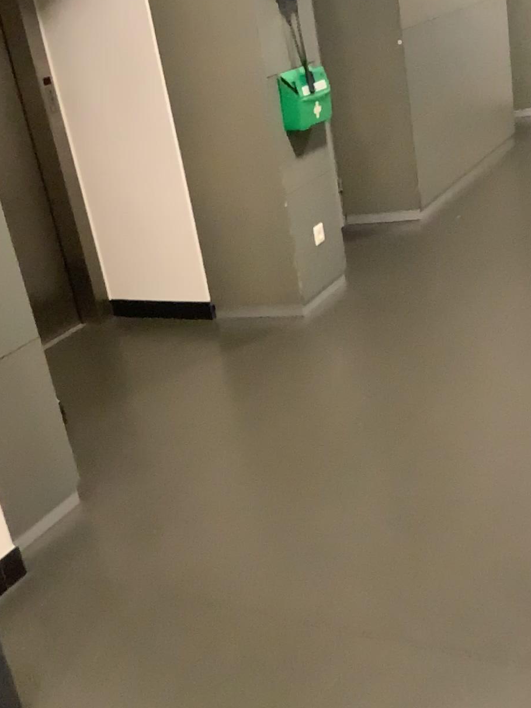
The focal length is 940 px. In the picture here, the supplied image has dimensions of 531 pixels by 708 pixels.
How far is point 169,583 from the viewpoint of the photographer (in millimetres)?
2538

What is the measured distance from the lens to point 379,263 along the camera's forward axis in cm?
493

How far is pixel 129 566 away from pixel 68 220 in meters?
2.45

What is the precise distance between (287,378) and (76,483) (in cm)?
99

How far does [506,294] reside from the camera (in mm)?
4195

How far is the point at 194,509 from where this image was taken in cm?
289

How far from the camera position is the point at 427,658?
2.09 metres

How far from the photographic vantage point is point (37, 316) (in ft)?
15.3

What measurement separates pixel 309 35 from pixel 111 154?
108 centimetres

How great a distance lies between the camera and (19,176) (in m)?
4.54

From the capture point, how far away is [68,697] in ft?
7.16

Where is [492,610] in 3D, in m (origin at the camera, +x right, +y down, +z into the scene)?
(0.53, 0.60, 2.20)

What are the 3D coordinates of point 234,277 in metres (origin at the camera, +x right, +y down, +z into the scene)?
(-0.15, -0.36, 4.43)

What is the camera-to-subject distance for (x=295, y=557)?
8.37ft

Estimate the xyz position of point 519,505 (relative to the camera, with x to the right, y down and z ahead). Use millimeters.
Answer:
(708, 421, 2602)

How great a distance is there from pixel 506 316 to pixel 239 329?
1.22 meters

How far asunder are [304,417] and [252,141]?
141 centimetres

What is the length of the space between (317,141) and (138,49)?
0.92 metres
